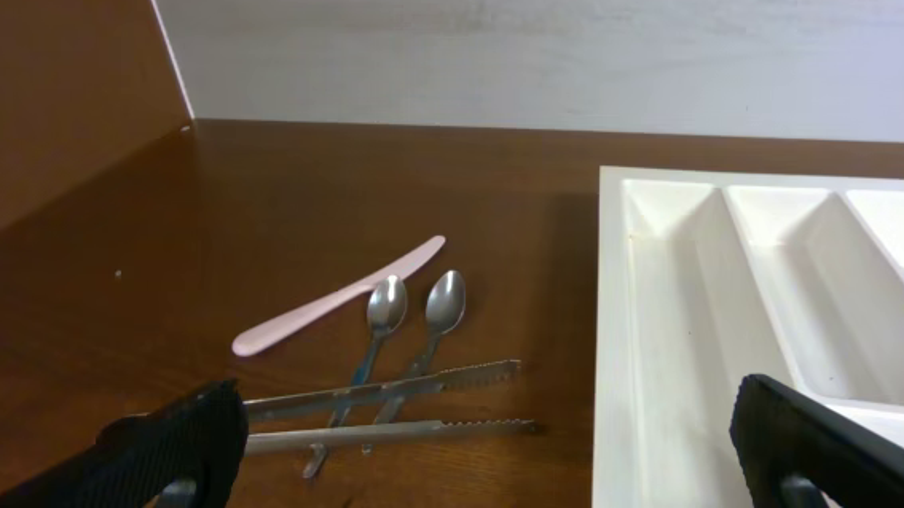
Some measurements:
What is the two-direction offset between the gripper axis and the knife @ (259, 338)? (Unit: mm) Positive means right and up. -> [-156, -149]
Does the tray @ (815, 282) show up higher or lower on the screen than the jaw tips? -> higher
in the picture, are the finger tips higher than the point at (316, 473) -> yes
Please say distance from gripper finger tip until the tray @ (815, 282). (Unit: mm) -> 366
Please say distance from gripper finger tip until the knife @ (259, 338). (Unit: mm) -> 297
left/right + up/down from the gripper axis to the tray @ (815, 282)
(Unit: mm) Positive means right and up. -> [235, -132]
